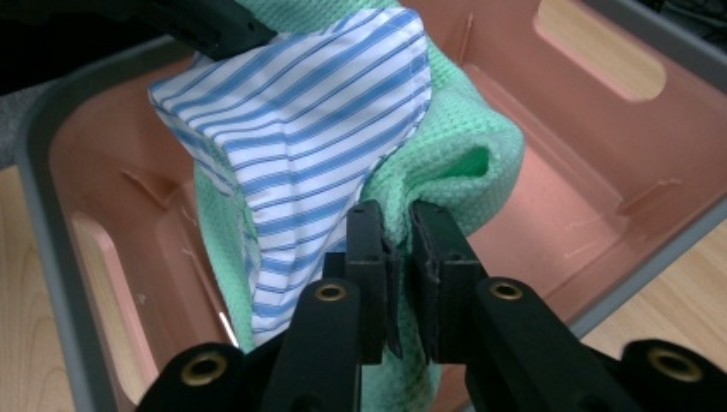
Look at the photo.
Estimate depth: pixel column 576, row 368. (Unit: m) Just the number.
0.051
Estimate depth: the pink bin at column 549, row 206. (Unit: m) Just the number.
0.224
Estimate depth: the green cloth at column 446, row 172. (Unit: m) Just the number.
0.118
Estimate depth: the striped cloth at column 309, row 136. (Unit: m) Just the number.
0.134
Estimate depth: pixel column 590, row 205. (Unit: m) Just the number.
0.224
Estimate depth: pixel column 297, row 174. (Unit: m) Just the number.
0.129
